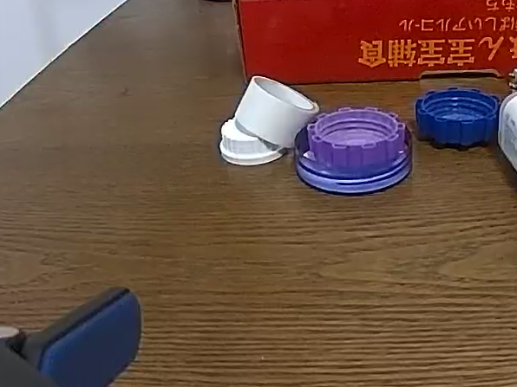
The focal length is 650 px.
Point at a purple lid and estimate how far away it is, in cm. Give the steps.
Pixel: (352, 150)
Opposite edges: (295, 151), (411, 151)
Size in pixels = 411 − 295 = 116 px
Actual size ≈ 6.4 cm
Distance from the camera = focal length × actual size / size in pixels = 650 × 6.4 / 116 = 35.9 cm
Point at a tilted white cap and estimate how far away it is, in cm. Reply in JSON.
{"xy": [270, 115], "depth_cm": 37.0}
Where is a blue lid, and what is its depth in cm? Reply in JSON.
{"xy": [455, 117], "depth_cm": 39.3}
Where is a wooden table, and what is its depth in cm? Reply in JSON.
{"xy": [92, 215], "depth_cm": 33.2}
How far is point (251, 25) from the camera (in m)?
0.459
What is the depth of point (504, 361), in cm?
23.1
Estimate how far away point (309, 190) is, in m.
0.349
